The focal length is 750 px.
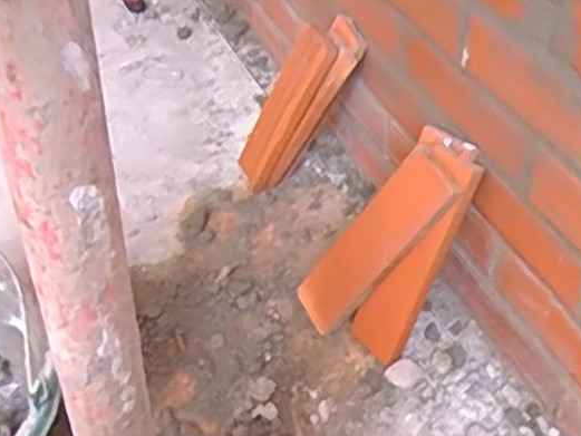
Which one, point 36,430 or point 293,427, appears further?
point 293,427

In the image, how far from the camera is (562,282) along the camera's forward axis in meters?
0.64

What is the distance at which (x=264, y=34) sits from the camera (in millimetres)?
1266

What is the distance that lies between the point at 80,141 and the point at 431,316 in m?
0.61

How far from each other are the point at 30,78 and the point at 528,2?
1.450ft

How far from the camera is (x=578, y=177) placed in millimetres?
579

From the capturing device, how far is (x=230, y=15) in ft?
4.47

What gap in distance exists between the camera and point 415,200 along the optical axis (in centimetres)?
71.0

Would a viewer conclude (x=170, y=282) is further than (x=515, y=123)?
Yes

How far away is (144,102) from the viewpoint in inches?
46.07

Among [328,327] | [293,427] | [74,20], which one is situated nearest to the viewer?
[74,20]

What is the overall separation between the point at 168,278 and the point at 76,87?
0.62 metres

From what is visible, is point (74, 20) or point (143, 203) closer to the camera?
point (74, 20)

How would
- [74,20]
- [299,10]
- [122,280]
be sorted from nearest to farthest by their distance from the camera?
[74,20] → [122,280] → [299,10]

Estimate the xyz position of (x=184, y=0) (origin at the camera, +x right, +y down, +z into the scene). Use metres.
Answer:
(-0.197, -0.406, 1.403)

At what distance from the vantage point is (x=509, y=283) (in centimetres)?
73.5

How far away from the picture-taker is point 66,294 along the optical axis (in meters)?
0.33

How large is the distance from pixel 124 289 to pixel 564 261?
417mm

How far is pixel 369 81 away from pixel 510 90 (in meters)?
0.30

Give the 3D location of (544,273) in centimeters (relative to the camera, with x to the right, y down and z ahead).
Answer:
(22.9, 5.0, 66.4)

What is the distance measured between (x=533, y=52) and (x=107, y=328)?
41.0cm

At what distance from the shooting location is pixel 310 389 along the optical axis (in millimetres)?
765

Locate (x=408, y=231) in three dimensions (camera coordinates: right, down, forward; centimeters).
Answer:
(11.5, 1.3, 72.1)
